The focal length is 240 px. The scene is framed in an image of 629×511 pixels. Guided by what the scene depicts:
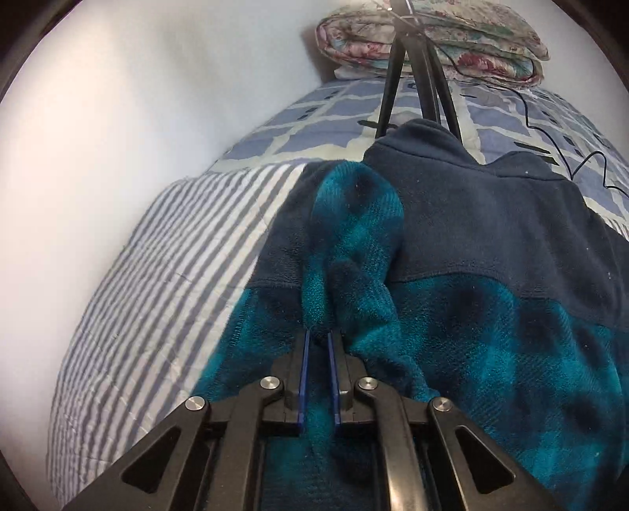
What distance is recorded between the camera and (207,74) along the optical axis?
0.34m

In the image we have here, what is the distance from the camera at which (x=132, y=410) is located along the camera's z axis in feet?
0.43

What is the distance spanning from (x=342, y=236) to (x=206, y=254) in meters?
0.14

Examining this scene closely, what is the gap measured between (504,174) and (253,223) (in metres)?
0.23

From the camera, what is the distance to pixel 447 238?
128 millimetres

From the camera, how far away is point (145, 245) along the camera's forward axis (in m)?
0.26

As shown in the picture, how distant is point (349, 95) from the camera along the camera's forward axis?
46.9cm

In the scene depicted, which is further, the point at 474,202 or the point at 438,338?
the point at 474,202

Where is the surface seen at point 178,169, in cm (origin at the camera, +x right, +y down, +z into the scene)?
(-25.3, -18.8, 37.1)

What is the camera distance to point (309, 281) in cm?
11.7

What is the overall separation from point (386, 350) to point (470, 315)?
49 millimetres

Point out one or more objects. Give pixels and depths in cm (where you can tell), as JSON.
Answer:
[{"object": "folded floral blanket", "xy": [435, 36]}, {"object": "black tripod", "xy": [416, 70]}, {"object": "jacket", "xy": [491, 315], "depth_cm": 9.6}, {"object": "cable", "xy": [554, 144]}]

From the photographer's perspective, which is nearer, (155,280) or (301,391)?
(301,391)

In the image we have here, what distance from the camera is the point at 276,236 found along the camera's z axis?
0.14 metres

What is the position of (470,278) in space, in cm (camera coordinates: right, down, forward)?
(8.2, 0.4, 10.9)

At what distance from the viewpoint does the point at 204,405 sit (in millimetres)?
62

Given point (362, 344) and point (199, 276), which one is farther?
point (199, 276)

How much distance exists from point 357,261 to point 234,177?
242 mm
